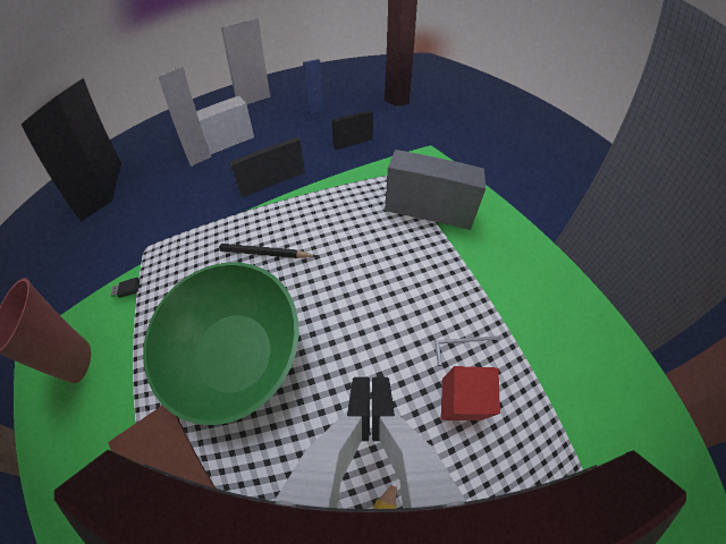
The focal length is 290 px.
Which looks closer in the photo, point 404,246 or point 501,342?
point 501,342

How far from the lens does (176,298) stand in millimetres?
193

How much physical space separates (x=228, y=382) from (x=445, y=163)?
0.872 feet

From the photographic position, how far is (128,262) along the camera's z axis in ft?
4.49

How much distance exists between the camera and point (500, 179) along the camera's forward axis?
1801 millimetres

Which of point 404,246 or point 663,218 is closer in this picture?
point 404,246

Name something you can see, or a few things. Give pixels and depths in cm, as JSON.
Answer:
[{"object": "block", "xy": [433, 188], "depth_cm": 25.3}, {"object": "cup", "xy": [55, 334], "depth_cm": 14.1}, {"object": "hex key", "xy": [459, 340], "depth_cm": 20.7}, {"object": "plug", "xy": [126, 288], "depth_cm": 22.6}, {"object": "cube", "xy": [470, 393], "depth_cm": 15.7}, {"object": "tile", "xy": [161, 447], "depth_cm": 15.0}]

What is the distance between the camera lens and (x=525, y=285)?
242mm

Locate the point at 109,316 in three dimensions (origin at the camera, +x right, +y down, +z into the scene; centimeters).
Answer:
(-26.5, 4.7, 21.6)

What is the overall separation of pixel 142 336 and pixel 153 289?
0.168 ft

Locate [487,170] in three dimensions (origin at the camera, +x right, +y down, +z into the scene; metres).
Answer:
(0.897, -0.733, 1.859)

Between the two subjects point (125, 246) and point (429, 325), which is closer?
point (429, 325)

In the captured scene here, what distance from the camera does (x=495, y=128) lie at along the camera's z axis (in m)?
2.32

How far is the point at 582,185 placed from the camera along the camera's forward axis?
186.1cm

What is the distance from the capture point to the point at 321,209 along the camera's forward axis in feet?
0.97

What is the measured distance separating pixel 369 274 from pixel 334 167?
5.737 ft

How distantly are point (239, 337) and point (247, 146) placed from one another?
230.0 centimetres

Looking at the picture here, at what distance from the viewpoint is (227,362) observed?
19.4 centimetres
